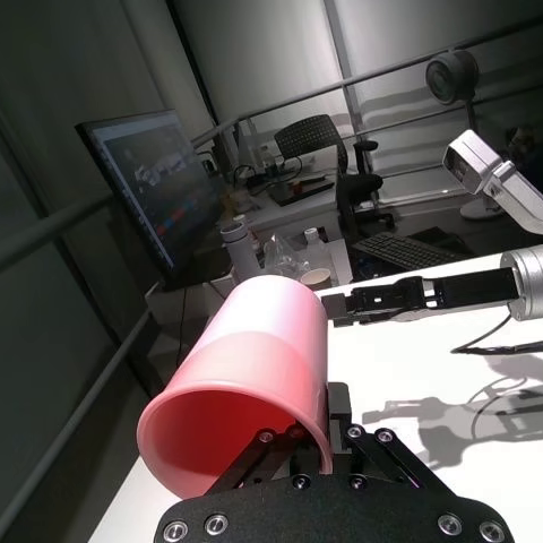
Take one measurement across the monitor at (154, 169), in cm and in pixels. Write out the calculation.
Real span: about 35.8 cm
Edges: (124, 118), (198, 245)
Apparent span = sqrt((198 - 124)^2 + (245 - 118)^2) = 147 px
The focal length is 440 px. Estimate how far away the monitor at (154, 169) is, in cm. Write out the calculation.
Distance = focal length * real span / apparent span = 440 * 35.8 / 147 = 107.2 cm
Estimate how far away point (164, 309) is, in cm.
123.5
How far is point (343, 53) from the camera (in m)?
3.04
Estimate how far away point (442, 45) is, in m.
2.86
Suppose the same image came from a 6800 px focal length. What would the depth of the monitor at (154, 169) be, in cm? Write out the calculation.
Distance = focal length * real span / apparent span = 6800 * 35.8 / 147 = 1656.1 cm
